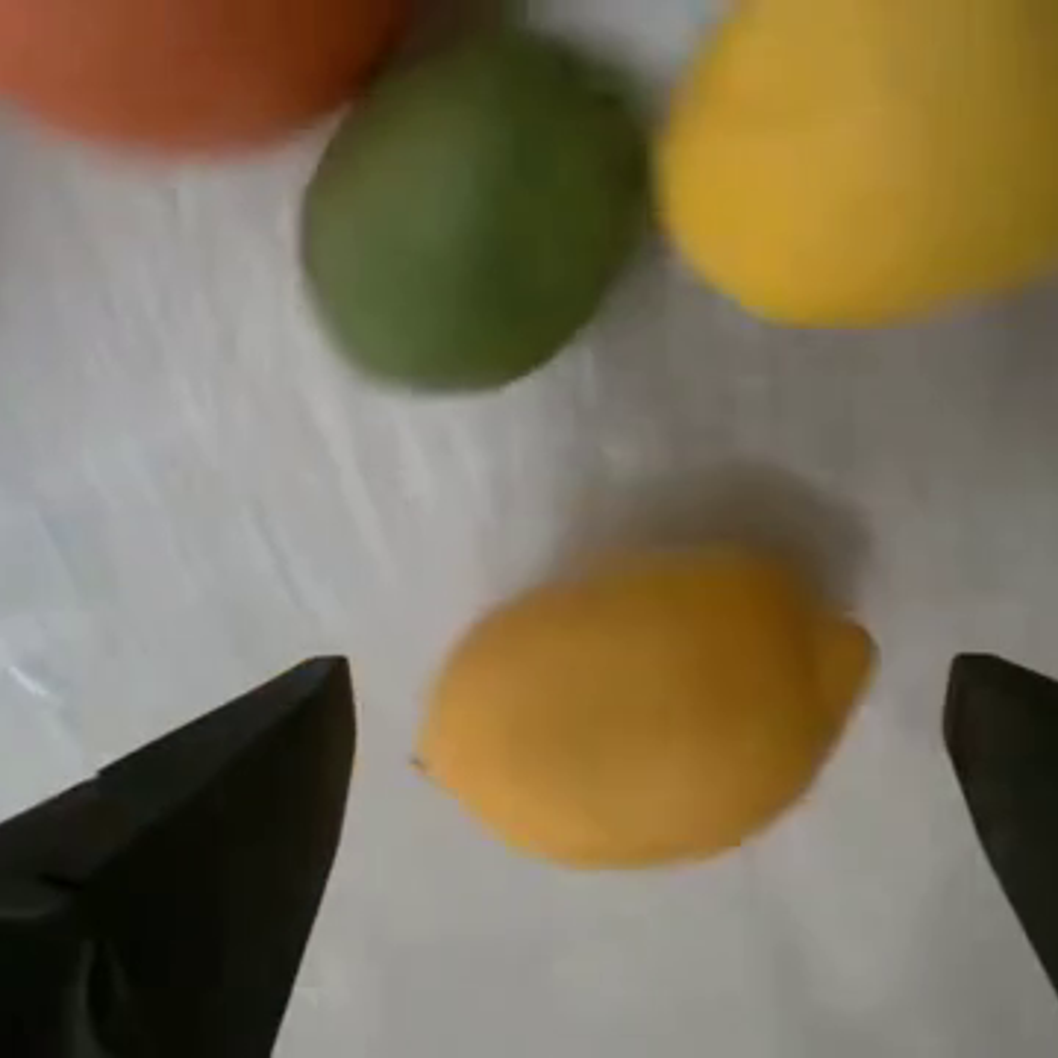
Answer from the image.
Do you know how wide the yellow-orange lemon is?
5.9 cm.
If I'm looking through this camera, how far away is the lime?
11.7 cm.
